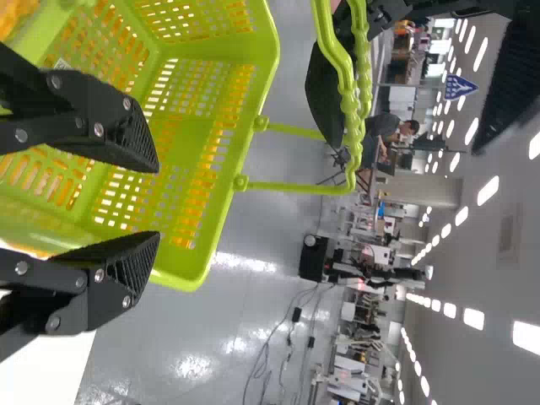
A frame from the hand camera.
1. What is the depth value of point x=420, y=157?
Point x=420, y=157 sits about 9.05 metres away.
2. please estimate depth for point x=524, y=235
Depth: 4.24 metres.
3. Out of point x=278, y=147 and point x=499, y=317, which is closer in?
The nearer one is point x=278, y=147.
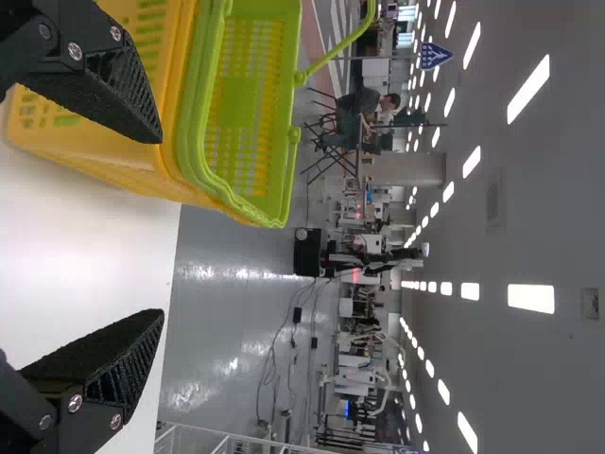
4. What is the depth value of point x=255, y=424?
Point x=255, y=424 sits about 3.39 metres away.
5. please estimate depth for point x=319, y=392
Depth: 6.90 metres.
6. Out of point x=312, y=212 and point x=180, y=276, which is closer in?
The nearer one is point x=180, y=276.
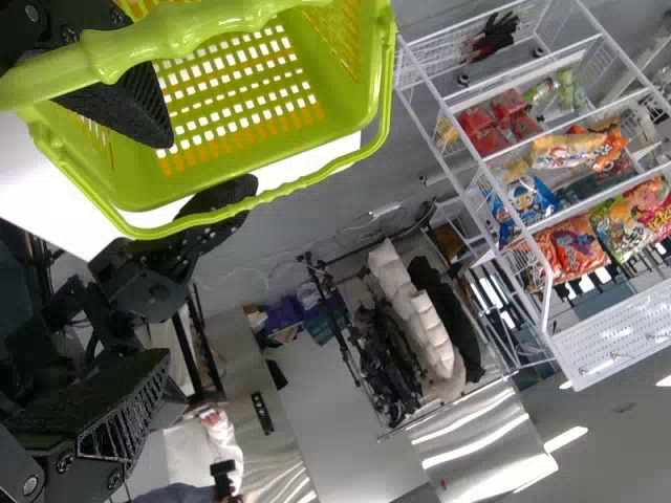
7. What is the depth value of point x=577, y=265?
Point x=577, y=265 sits about 1.48 metres away.
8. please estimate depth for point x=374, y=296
Depth: 3.25 metres.
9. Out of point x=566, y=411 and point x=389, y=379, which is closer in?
The nearer one is point x=389, y=379.
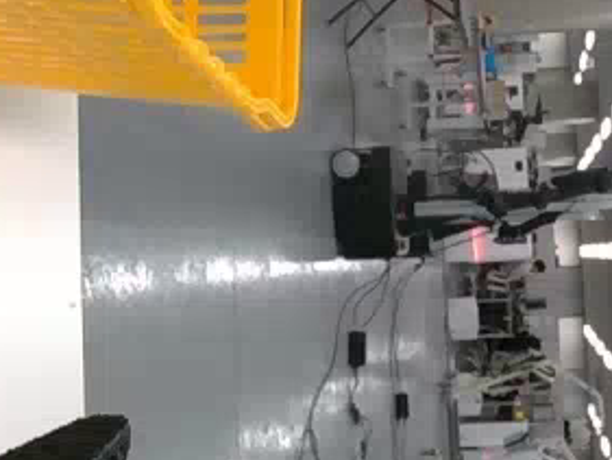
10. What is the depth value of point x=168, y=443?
Point x=168, y=443 sits about 2.55 metres away.
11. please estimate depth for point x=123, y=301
Depth: 2.32 metres.
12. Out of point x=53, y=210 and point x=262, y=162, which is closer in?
The nearer one is point x=53, y=210.
